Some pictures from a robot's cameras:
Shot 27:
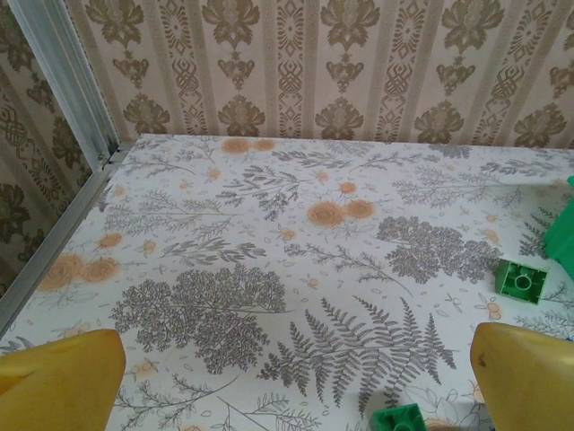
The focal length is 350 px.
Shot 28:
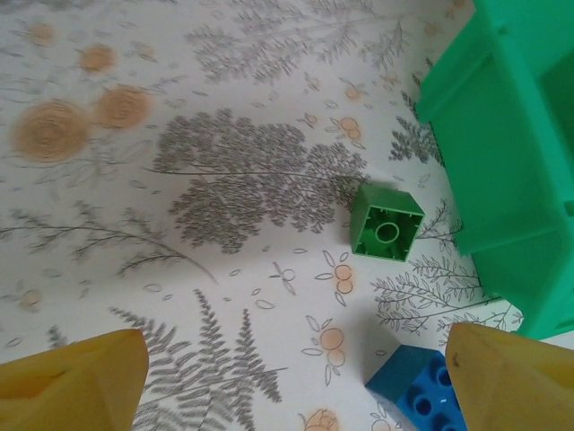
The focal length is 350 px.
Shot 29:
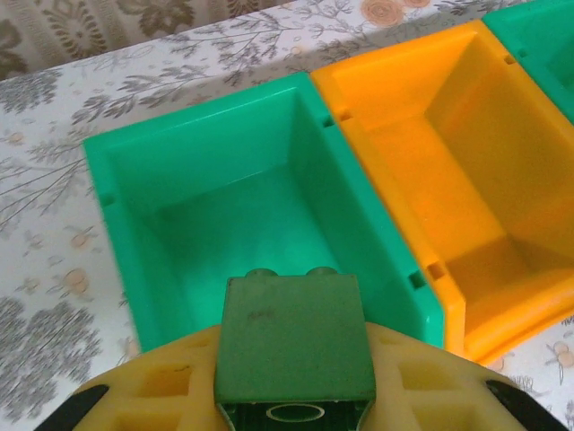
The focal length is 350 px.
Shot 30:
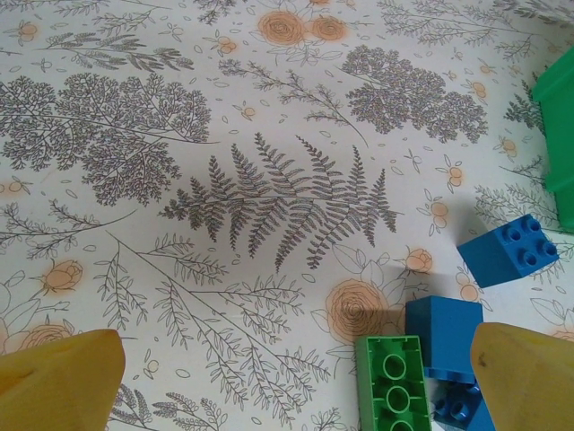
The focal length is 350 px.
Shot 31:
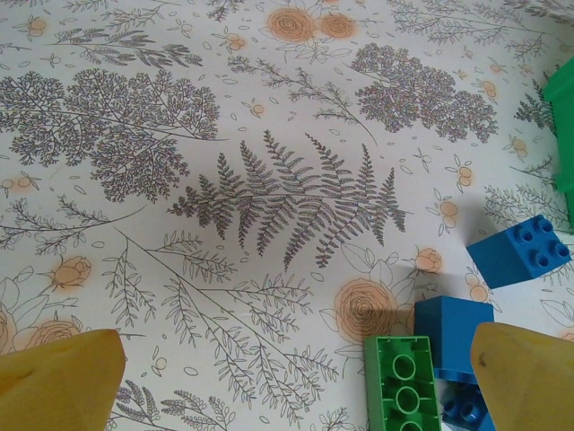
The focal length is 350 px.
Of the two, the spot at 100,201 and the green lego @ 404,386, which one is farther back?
The spot at 100,201
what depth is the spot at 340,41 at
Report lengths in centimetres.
29.6cm
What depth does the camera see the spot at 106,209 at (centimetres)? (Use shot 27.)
40.9cm
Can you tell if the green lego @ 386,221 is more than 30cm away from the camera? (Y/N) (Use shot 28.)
N
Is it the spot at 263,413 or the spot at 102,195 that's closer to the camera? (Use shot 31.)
The spot at 263,413
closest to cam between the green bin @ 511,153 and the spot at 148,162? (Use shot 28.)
The green bin @ 511,153
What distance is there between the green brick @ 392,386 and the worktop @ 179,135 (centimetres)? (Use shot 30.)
20.7cm
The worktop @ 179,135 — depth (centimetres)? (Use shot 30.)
24.5cm
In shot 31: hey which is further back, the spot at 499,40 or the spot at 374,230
The spot at 499,40
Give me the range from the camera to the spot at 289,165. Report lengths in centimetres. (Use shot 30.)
24.9cm
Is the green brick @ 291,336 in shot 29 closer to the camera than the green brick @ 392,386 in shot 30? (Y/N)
Y
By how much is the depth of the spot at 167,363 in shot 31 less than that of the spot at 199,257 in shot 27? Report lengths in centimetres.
16.7cm
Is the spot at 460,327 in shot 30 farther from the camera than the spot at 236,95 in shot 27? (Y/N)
N
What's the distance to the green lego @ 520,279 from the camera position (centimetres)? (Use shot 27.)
32.0cm
